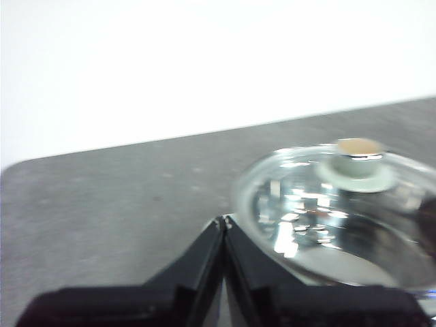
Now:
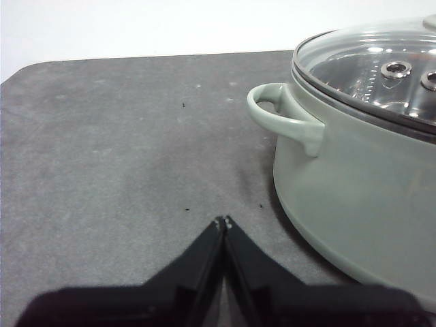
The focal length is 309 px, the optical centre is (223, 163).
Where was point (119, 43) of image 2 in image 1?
[93, 138]
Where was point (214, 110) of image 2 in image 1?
[184, 202]
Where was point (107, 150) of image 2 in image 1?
[92, 258]
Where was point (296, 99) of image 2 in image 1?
hidden
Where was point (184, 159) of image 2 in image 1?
[161, 258]
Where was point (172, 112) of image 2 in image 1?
[147, 208]
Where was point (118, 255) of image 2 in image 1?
out of view
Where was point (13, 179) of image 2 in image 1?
[13, 299]
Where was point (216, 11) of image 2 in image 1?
[178, 103]
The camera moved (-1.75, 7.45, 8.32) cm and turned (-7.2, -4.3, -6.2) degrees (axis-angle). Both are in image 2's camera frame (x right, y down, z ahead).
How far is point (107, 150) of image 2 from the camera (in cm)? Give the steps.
Same point in image 1: (92, 258)
Lens distortion: small
Without the rotation = (92, 258) rotated by (7.2, 4.3, 6.2) degrees = (115, 202)
Shift in y = 202 - 150 = 52 px
Pixels from centre = 202 - 163 = 39 px
Depth = (focal length * move down - pixels from centre * move ahead) / shift = (309 * 7.45 - 39 * 8.32) / 52 = (2302.05 - 324.48) / 52 = 1977.57 / 52 = 38.0 cm
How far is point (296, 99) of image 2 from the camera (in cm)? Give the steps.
Same point in image 1: hidden, so can't triangulate
Estimated depth: about 21.2 cm
